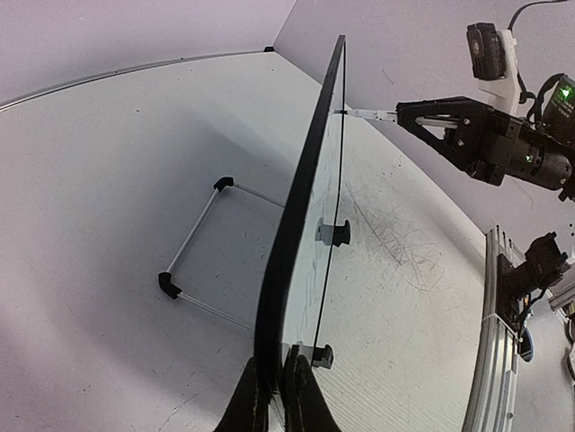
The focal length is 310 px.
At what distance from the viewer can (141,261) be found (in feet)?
0.852

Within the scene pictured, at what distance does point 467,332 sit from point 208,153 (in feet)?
1.533

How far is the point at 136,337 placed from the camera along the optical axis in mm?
217

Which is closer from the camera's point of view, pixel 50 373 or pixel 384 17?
pixel 50 373

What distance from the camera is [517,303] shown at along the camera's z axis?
0.469 meters

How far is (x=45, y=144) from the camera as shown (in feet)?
0.926

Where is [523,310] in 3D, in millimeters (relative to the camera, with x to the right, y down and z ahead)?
(485, 198, 453)

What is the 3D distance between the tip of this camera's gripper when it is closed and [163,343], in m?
0.172

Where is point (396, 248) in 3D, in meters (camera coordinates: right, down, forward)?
(0.174, 0.057, 0.433)

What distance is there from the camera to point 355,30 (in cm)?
63.8

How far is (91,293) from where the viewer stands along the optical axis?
0.719 feet

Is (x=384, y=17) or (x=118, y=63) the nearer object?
(x=118, y=63)

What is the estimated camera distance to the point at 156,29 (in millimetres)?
453

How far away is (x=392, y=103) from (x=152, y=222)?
608mm

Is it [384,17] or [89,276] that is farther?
[384,17]

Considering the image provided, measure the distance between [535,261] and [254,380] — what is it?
59.4cm

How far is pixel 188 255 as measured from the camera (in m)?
0.286

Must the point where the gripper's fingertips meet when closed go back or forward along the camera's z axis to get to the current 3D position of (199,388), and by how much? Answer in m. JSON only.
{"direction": "forward", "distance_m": 0.119}

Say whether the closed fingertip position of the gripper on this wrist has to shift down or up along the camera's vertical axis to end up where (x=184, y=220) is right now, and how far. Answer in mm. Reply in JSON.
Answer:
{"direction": "up", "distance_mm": 41}

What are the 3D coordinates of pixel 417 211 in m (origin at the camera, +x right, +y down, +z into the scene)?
(0.255, 0.001, 0.531)

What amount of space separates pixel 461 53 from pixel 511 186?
324 mm

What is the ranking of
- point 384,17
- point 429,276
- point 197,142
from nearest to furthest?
point 197,142 < point 429,276 < point 384,17

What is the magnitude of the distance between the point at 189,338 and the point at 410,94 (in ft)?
2.183

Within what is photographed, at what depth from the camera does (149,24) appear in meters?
0.432

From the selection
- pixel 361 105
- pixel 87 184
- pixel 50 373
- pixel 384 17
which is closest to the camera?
pixel 50 373

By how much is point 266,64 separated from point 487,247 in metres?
0.664

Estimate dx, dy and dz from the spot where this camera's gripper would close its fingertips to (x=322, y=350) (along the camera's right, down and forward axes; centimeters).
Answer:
(3.9, 7.5, 16.2)
